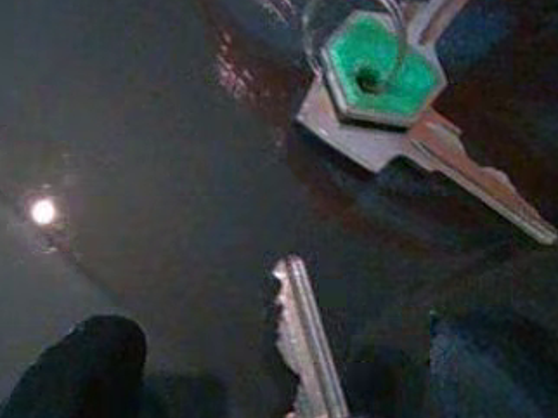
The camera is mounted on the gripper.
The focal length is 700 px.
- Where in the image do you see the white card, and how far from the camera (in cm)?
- not in frame
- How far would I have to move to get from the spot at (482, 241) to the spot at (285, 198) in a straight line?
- about 4 centimetres
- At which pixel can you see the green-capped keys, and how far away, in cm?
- (382, 82), 15 centimetres
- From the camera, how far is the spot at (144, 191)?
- about 14 centimetres
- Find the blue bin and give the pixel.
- no blue bin visible
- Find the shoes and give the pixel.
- not in the image
